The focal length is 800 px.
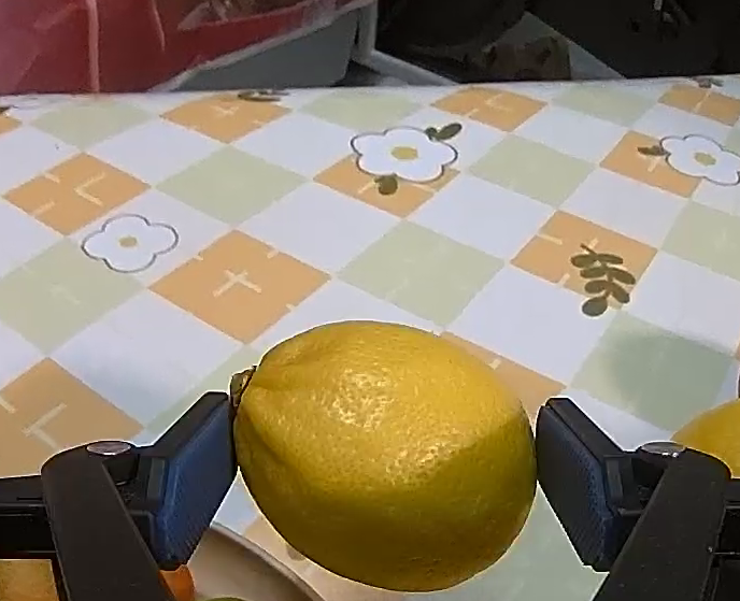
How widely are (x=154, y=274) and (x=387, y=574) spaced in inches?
9.00

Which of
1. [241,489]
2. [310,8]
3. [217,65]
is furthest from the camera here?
[310,8]

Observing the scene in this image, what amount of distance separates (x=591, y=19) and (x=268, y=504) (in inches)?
50.74

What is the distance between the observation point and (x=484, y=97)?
1.600 ft

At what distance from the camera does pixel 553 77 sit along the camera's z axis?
150.0 centimetres

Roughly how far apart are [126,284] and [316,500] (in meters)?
0.23

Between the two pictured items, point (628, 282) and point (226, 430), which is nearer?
point (226, 430)

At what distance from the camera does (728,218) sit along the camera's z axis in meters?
0.40

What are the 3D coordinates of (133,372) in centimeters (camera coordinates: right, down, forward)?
(-9.0, 2.8, 29.9)

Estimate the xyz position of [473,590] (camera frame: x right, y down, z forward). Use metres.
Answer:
(0.032, 0.092, 0.242)

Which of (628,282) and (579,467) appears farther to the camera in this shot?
(628,282)

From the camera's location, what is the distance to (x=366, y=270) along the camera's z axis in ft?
1.16

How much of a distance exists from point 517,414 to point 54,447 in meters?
0.19

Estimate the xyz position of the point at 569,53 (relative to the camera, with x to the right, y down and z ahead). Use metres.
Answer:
(0.379, -0.464, 1.444)

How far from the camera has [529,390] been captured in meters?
0.31

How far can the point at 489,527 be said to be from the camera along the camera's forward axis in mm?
139

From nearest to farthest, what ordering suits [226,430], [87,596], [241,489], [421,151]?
[87,596], [226,430], [241,489], [421,151]

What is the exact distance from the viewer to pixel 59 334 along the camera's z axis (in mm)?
310

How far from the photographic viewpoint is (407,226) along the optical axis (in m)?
0.38

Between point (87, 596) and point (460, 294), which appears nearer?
point (87, 596)

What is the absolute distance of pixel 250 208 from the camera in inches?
15.05

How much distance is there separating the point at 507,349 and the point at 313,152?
0.17 meters

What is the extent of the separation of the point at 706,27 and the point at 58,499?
4.137 ft
